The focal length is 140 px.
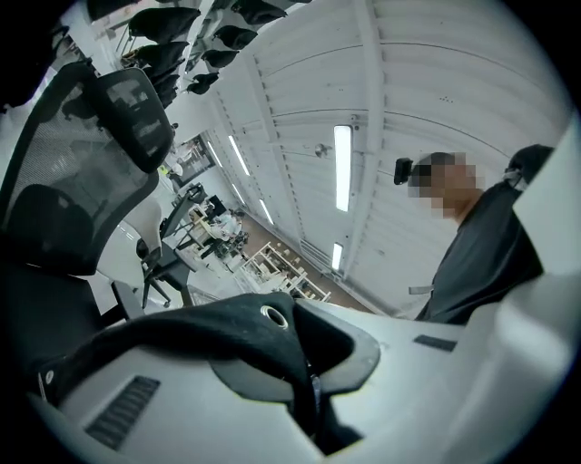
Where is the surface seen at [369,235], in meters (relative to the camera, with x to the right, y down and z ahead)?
(1.596, 0.071, 2.513)

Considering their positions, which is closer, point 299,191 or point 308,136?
point 308,136

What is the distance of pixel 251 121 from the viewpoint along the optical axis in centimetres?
268.7

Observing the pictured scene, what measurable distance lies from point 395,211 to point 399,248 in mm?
819

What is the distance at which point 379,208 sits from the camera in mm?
1953

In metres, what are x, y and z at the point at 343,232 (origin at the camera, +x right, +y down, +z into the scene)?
(1.258, 0.019, 3.099)

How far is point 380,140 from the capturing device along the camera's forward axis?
1.233 meters

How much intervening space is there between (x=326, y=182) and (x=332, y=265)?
7.895 ft

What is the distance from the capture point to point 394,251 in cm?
224.5

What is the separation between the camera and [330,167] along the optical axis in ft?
7.067

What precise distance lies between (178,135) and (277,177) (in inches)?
152.35

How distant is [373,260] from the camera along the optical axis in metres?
2.905

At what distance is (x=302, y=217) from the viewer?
13.648 feet

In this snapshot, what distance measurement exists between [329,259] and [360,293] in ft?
5.087

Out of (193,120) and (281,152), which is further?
(193,120)

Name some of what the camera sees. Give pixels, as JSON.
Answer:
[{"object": "metal eyelet", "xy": [274, 316]}]

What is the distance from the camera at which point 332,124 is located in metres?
1.571

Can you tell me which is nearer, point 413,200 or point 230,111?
point 413,200
